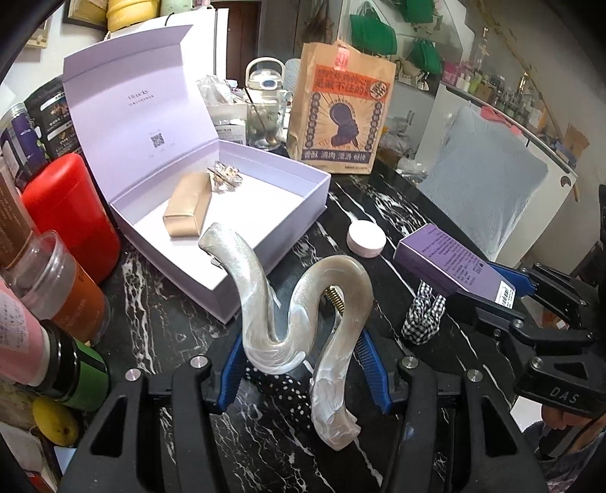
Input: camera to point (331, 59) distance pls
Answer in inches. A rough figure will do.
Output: 10
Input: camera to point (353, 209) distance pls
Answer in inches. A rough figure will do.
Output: 14
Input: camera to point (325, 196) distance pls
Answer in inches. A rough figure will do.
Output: 12
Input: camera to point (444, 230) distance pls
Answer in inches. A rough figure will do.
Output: 14
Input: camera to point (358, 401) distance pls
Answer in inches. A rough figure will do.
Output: 7
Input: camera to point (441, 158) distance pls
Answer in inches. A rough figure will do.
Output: 29
